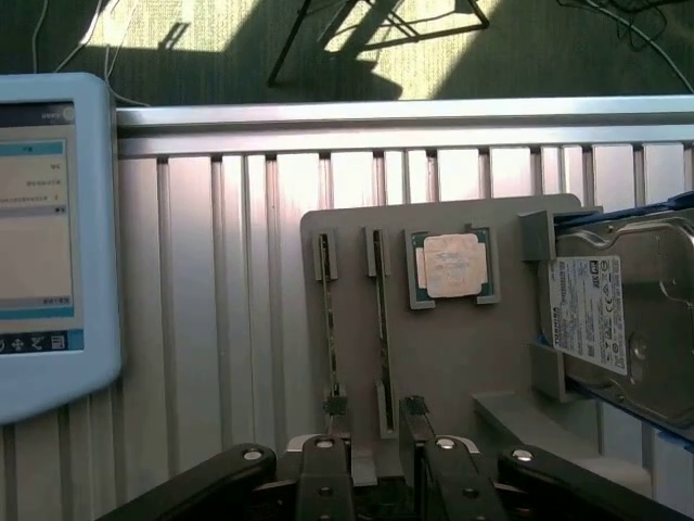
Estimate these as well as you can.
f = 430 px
Tell which is farther away: pixel (457, 92) or pixel (607, 343).
=> pixel (457, 92)
Tell which is farther away: pixel (72, 105) or pixel (132, 62).
=> pixel (132, 62)
Tell which is farther away: pixel (312, 168) or pixel (647, 323).
=> pixel (312, 168)
Say the depth of pixel (312, 70). Answer in centimetres.
=> 115.0
Estimate, in the real 3D scene, the distance from pixel (312, 70) to pixel (647, 323). Answer in centimetres.
=> 112.6
